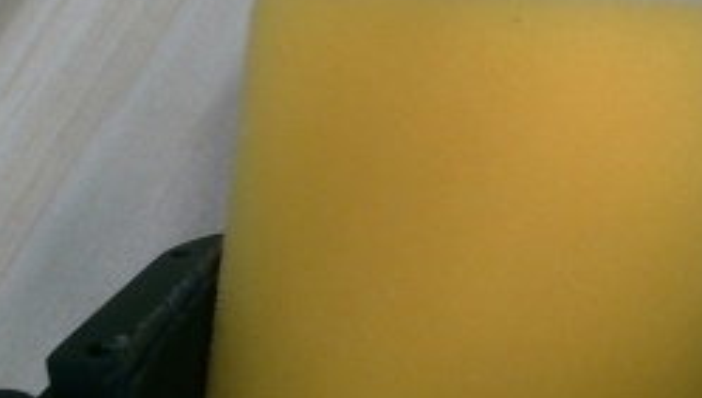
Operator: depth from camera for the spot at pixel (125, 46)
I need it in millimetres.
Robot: 124 millimetres
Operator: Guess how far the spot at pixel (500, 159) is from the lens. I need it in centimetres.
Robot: 7.5 centimetres
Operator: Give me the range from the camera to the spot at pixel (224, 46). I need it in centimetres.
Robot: 12.3 centimetres
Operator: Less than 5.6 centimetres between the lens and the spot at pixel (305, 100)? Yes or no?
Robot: no
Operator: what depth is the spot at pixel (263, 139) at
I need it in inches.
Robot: 3.2 inches
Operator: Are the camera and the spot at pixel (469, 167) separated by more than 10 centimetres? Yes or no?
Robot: no
